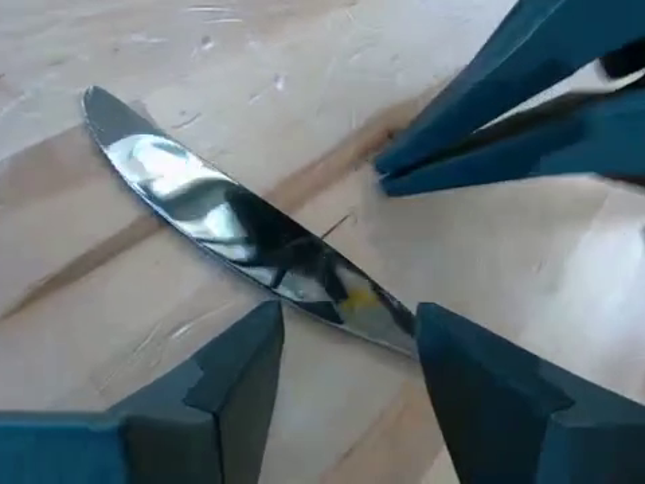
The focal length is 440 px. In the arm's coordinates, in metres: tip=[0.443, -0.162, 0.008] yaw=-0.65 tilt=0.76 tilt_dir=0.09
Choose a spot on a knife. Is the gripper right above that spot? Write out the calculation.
Knife: pixel (225, 217)
Where the gripper would land: (328, 321)
Gap right in the image ≈ -0.029 m
Gap up in the image ≈ 0.025 m
Image right, in the arm's axes = (cos(yaw), sin(yaw)) = (cos(-0.65), sin(-0.65)) = (0.796, -0.605)
Image up, in the arm's axes = (-sin(yaw), cos(yaw)) = (0.605, 0.796)
Move = gap right × image right + gap up × image up = -0.029 × (0.796, -0.605) + 0.025 × (0.605, 0.796) = (-0.008, 0.037) m
Goal = tip + move = (0.443, -0.162) + (-0.008, 0.037) = (0.435, -0.125) m
Distance to move = √((-0.008)² + 0.037²) = 0.038 m
Lined up (within 0.02 m)? 0.038 ≥ 0.02, so no
